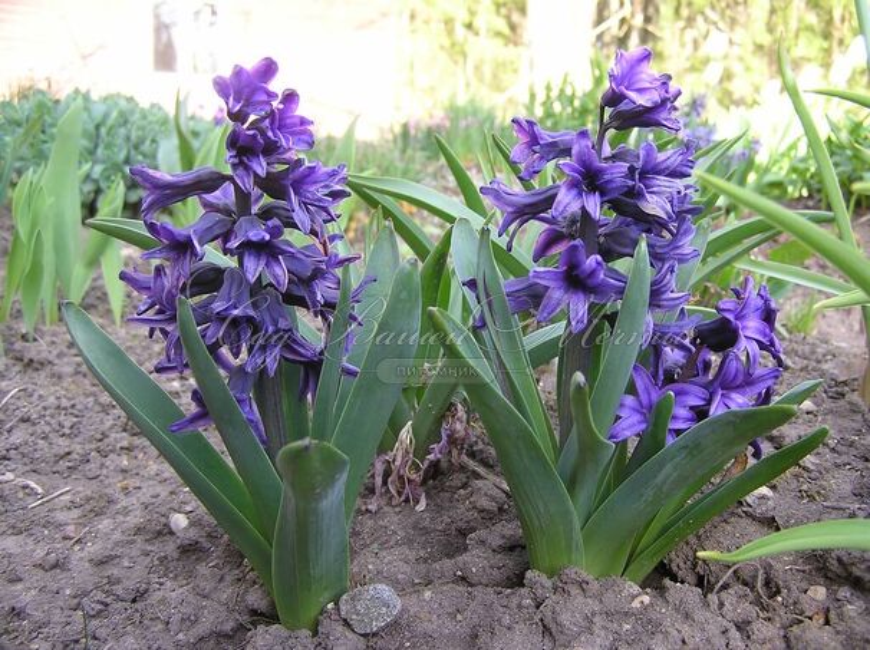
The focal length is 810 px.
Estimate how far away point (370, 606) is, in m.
0.323
